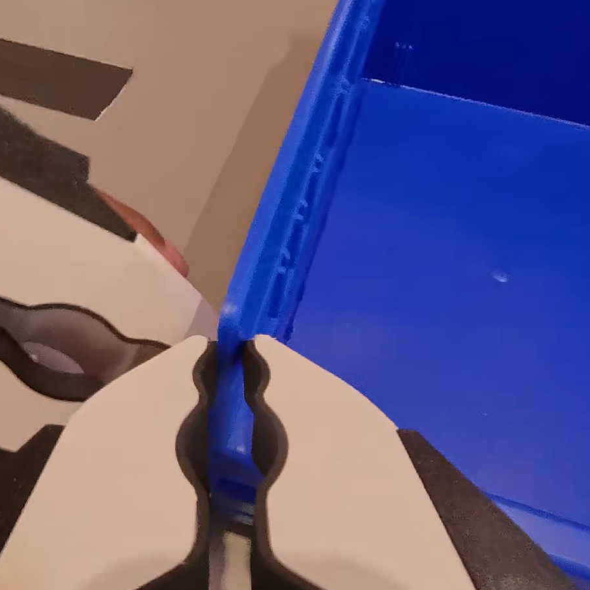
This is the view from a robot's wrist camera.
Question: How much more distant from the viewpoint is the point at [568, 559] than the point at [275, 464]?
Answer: The point at [568, 559] is farther by 1.8 inches.

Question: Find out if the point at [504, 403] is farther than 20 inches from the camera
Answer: No.

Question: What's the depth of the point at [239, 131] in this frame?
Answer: About 12.3 inches from the camera.

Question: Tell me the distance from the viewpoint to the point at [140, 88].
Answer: Roughly 12.8 inches from the viewpoint.

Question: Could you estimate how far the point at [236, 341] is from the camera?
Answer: About 5.1 inches from the camera.

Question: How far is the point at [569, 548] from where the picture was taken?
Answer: Looks like 5.4 inches.

